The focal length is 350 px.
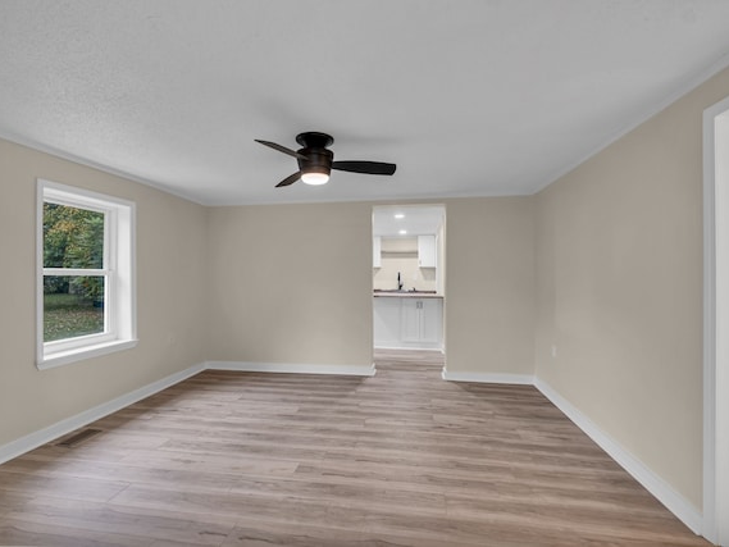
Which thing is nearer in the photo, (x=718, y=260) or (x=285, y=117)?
(x=718, y=260)

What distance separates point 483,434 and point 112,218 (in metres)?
4.23

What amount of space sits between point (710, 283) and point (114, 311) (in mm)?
4806

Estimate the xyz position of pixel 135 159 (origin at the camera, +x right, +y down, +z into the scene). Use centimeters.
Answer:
(-204, -101, 307)

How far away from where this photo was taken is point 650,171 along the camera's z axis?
90.0 inches

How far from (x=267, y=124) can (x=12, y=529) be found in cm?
271

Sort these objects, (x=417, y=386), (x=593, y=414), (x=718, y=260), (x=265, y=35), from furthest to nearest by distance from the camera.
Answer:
1. (x=417, y=386)
2. (x=593, y=414)
3. (x=718, y=260)
4. (x=265, y=35)

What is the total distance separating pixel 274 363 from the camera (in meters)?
4.95

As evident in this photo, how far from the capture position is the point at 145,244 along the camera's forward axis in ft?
12.7

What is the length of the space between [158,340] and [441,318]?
4.50 metres

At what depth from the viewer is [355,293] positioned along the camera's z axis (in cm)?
480

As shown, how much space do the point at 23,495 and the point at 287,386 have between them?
8.10ft

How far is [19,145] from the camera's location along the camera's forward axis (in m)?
2.59

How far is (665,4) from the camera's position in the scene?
136 centimetres

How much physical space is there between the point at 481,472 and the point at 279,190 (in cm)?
349

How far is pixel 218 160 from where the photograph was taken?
3.14 metres

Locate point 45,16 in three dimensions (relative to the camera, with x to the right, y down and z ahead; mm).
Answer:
(-1244, -1002, 1337)

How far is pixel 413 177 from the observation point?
12.2 ft

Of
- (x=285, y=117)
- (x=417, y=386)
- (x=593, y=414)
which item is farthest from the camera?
(x=417, y=386)

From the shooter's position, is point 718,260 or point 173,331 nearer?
point 718,260

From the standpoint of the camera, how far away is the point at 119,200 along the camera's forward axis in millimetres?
3509

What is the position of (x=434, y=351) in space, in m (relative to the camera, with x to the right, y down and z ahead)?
(1.25, 1.40, 6.36)

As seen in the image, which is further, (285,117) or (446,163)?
(446,163)
